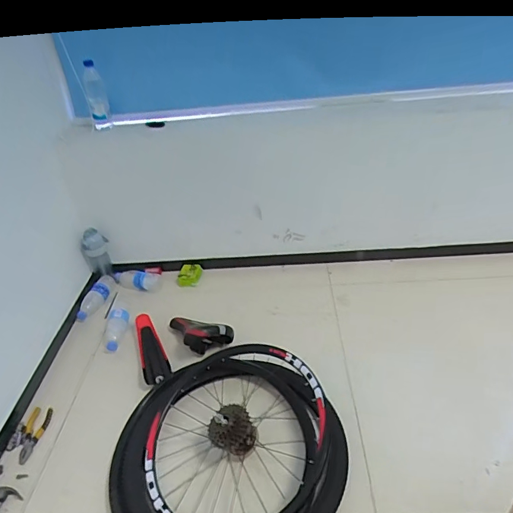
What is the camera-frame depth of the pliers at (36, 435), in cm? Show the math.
Opposite edges: (52, 408), (19, 464)
Physical size across the line of sight ≈ 17.4 cm
Size in the image = √((52 − 19)² + (464 − 408)²) = 65 px
Focal length ≈ 420 px
Depth = focal length × physical size ÷ size in the image = 420 × 17.4 ÷ 65 = 112.4 cm
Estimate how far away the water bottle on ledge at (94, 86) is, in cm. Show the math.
Opposite edges: (86, 59), (103, 121)
Physical size across the line of sight ≈ 20.9 cm
Size in the image = √((103 − 86)² + (121 − 59)²) = 64 px
Depth = focal length × physical size ÷ size in the image = 420 × 20.9 ÷ 64 = 137.2 cm
